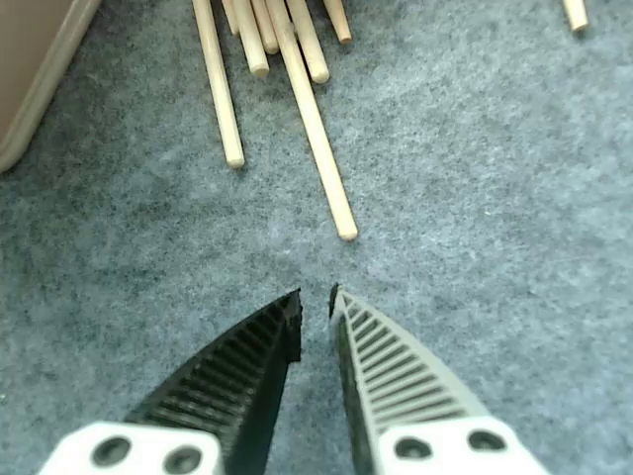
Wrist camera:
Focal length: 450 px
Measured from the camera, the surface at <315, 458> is 14 cm away.
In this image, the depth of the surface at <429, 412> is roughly 8 cm.
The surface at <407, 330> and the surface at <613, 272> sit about 6 cm from each other.
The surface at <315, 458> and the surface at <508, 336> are 7 cm apart.
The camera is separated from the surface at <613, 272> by 12 cm.
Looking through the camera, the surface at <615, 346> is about 12 cm away.
